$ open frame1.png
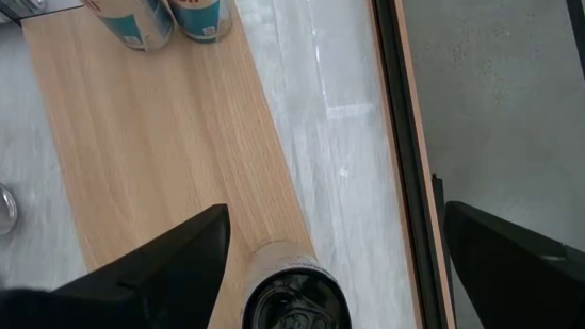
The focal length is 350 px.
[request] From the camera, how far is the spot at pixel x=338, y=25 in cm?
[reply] 40.4
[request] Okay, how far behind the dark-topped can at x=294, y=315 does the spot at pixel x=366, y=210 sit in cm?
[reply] 21.5
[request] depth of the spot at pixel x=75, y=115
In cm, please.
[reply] 32.0
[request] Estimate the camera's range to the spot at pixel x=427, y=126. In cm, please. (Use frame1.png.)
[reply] 129.1
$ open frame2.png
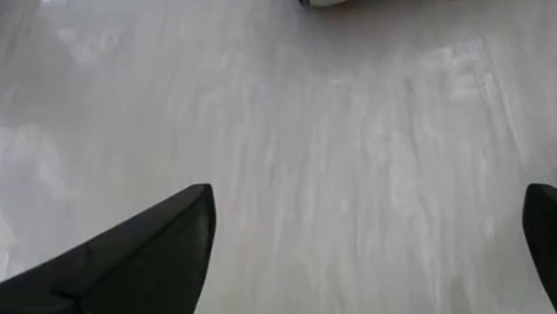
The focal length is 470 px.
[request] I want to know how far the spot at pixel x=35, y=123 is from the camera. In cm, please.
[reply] 21.5
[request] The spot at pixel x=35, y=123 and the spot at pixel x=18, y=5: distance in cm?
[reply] 7.5
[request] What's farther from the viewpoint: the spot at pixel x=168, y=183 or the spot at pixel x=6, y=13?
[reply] spot at pixel x=6, y=13
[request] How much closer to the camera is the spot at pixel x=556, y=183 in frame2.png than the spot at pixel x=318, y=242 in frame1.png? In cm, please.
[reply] 20.7
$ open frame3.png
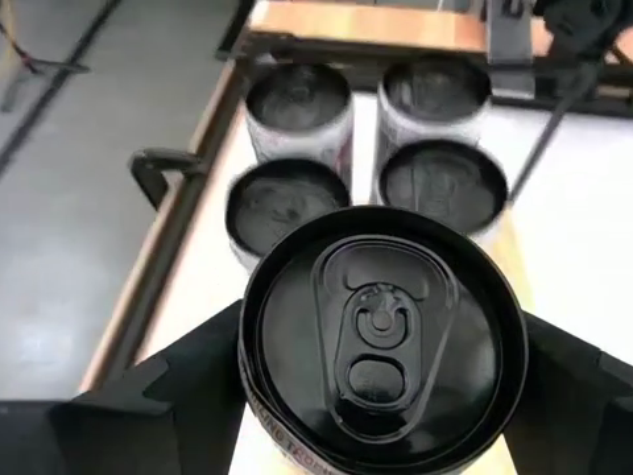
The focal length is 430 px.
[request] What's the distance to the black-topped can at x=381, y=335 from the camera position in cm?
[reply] 8.4
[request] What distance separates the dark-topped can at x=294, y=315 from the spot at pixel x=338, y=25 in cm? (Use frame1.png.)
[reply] 34.1
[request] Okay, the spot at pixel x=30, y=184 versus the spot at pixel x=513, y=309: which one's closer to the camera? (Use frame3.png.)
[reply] spot at pixel x=513, y=309
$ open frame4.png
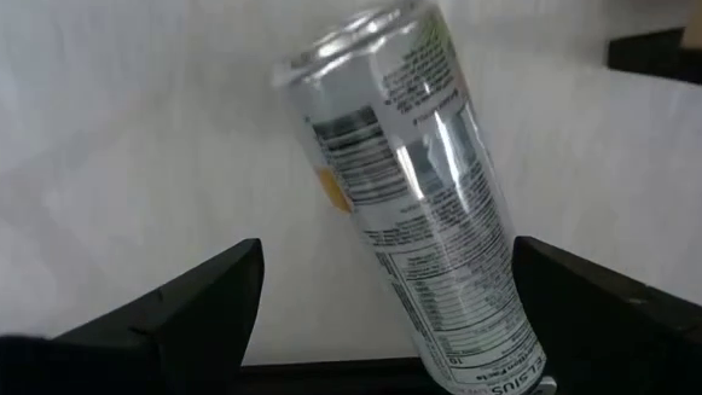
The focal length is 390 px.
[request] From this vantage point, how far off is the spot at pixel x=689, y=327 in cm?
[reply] 5.9
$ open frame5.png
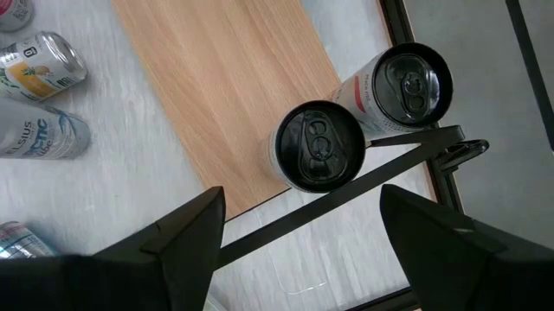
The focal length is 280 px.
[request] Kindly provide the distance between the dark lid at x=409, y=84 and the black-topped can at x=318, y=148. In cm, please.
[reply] 7.1
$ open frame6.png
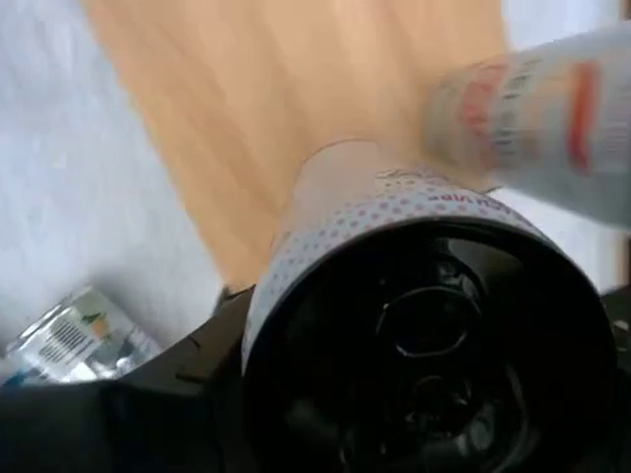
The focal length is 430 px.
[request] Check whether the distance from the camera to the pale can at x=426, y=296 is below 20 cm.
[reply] Yes
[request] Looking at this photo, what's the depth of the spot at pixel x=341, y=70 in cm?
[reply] 22.1
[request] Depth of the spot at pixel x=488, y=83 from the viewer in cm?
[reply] 15.2
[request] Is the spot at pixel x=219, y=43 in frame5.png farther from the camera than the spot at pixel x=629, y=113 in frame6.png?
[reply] Yes
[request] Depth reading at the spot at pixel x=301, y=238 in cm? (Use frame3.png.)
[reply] 9.3
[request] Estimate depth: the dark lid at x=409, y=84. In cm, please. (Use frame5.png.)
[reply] 17.3
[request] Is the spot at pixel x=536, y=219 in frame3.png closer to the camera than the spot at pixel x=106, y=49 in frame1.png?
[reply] No
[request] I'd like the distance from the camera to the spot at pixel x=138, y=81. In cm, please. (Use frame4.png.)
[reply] 14.8
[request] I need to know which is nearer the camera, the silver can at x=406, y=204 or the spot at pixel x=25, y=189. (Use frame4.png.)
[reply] silver can at x=406, y=204
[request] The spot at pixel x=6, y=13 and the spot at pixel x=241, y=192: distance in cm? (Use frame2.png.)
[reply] 16.2
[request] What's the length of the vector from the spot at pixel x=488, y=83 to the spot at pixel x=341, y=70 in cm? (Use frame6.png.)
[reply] 9.0
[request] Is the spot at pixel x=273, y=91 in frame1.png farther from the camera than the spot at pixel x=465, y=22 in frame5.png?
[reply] No
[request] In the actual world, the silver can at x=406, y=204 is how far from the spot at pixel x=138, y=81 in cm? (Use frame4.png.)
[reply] 11.1
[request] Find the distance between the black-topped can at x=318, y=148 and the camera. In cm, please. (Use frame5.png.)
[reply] 16.4
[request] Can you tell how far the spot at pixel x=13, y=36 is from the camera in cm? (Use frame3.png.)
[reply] 197.8
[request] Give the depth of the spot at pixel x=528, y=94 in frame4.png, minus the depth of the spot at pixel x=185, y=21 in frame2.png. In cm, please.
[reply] -6.3
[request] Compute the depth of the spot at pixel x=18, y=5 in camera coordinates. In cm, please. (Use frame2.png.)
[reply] 24.9
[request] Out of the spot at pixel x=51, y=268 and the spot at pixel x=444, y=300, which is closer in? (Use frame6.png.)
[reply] spot at pixel x=444, y=300
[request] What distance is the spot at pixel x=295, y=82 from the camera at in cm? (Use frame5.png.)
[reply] 32.3
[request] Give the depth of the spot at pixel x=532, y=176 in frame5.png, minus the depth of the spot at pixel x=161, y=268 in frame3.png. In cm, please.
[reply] 97.3
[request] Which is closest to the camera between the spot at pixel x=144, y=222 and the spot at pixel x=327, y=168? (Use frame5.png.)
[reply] spot at pixel x=327, y=168
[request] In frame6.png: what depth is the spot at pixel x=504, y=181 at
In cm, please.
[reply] 14.9
